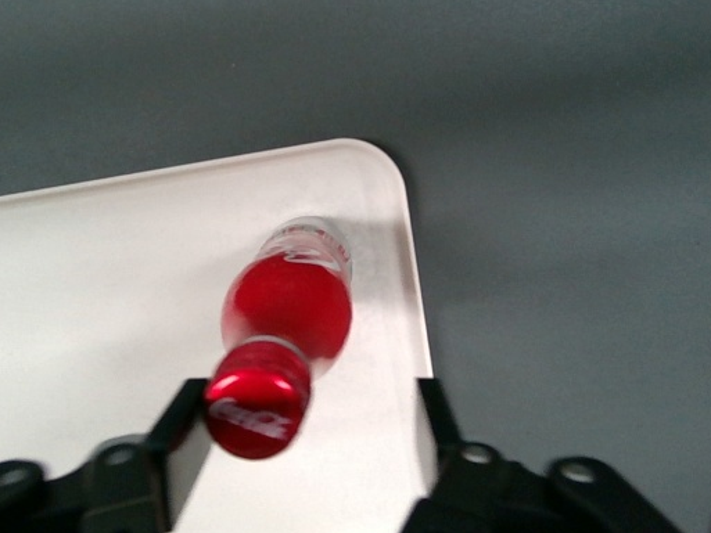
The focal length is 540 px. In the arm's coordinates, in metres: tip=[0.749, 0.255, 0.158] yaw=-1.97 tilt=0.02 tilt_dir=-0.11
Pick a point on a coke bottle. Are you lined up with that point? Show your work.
Coke bottle: at (287, 309)
Going straight down, the gripper lands at: (305, 402)
Offset right in the image ≈ -0.007 m
Offset up in the image ≈ 0.022 m
Image right, in the arm's axes = (cos(yaw), sin(yaw)) = (cos(-1.97), sin(-1.97)) = (-0.389, -0.921)
Image up, in the arm's axes = (-sin(yaw), cos(yaw)) = (0.921, -0.389)
Move = offset right × image right + offset up × image up = -0.007 × (-0.389, -0.921) + 0.022 × (0.921, -0.389) = (0.023, -0.002) m
Target = tip + move = (0.749, 0.255) + (0.023, -0.002) = (0.772, 0.253) m
Distance to move = √(0.023² + (-0.002)²) = 0.023 m
Lined up (within 0.02 m)? 0.023 ≥ 0.02, so no
